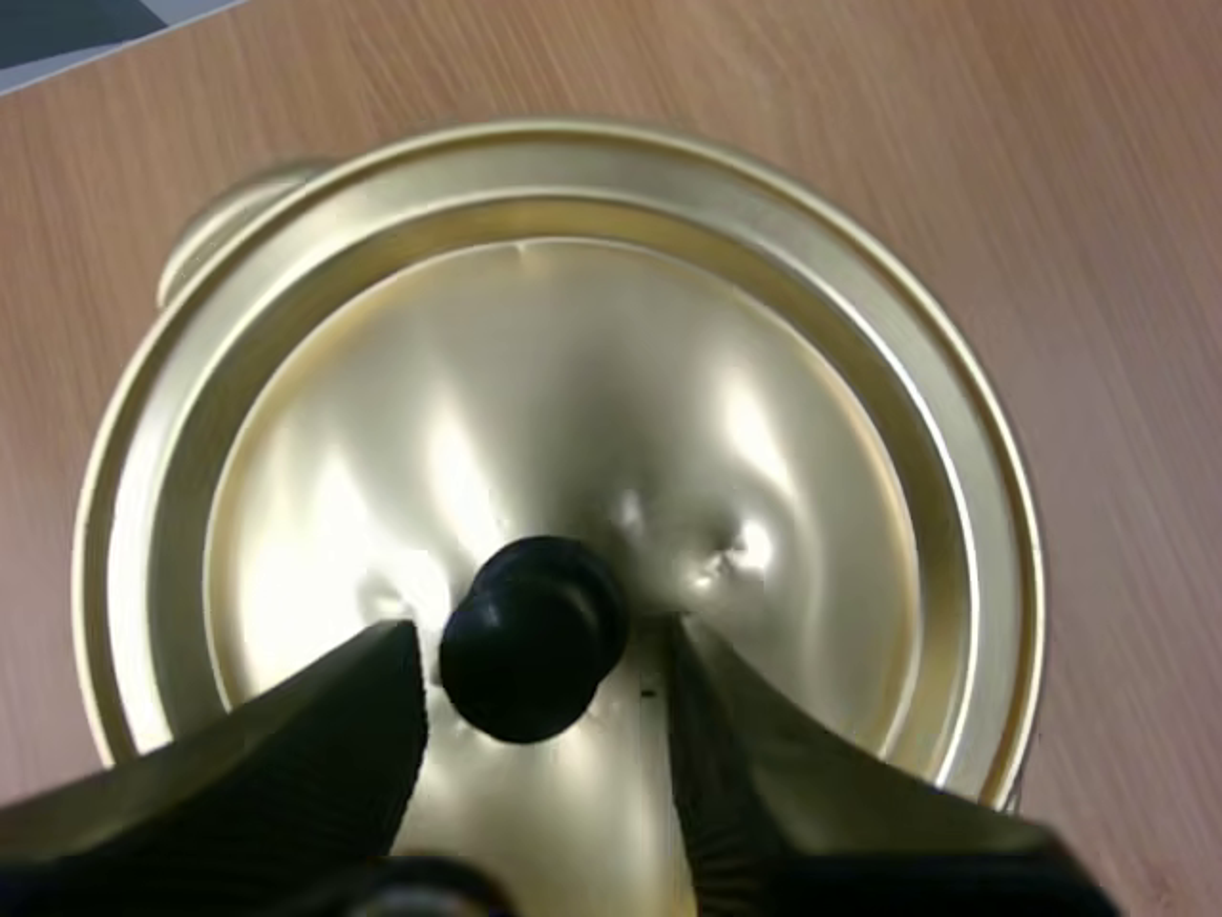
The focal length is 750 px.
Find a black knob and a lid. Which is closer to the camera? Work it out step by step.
Black knob: pixel (537, 631), depth: about 10.9 cm
Lid: pixel (440, 352), depth: about 15.1 cm
Compare the depths: 10.9 < 15.1
Closer to the camera: black knob
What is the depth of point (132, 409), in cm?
14.4
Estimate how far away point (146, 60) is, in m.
0.24
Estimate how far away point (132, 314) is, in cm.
23.6
